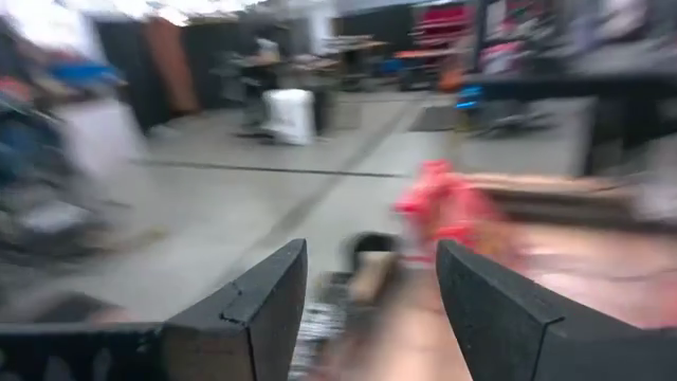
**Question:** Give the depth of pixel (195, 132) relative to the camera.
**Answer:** Roughly 506.2 cm.

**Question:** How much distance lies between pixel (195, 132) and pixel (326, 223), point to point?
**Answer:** That's roughly 363.3 cm.

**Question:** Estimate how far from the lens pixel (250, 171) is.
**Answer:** 335.8 cm from the camera.

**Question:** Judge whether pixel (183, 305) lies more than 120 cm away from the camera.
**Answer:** yes

